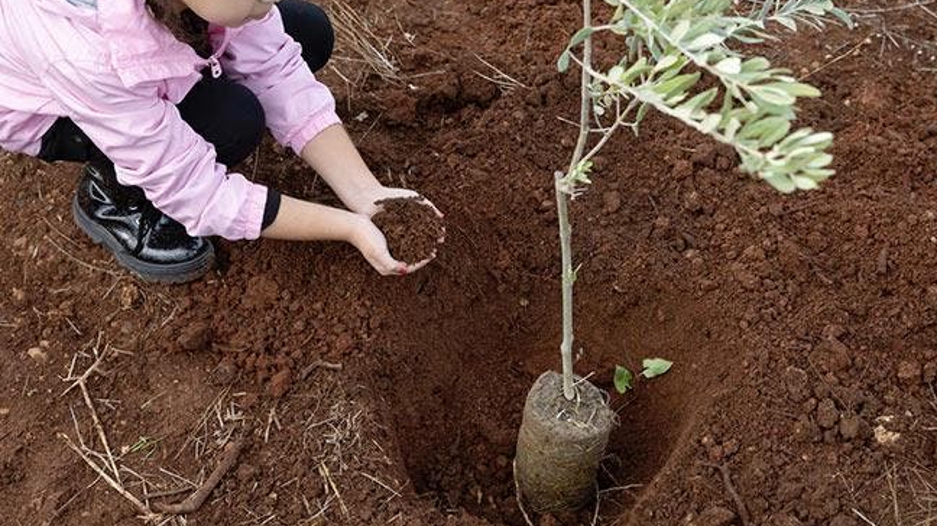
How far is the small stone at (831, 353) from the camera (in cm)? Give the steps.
Edge pixels: (809, 356), (851, 356)
True size ~ 9.0 cm
Size in pixels = 851 - 809 = 42 px
Focal length ~ 1040 px
Depth = focal length * true size / size in pixels = 1040 * 9.0 / 42 = 222.9 cm
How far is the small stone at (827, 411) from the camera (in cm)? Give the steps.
Edge pixels: (827, 398), (827, 429)
True size ~ 6.5 cm
Size in pixels = 429 - 398 = 31 px
Depth = focal length * true size / size in pixels = 1040 * 6.5 / 31 = 218.1 cm
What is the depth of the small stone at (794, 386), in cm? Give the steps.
Edge pixels: (796, 367), (796, 402)
True size ~ 7.4 cm
Size in pixels = 402 - 367 = 35 px
Depth = focal length * true size / size in pixels = 1040 * 7.4 / 35 = 219.9 cm
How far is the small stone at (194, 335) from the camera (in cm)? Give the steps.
Edge pixels: (177, 337), (211, 337)
True size ~ 7.6 cm
Size in pixels = 211 - 177 = 34 px
Depth = focal length * true size / size in pixels = 1040 * 7.6 / 34 = 232.5 cm
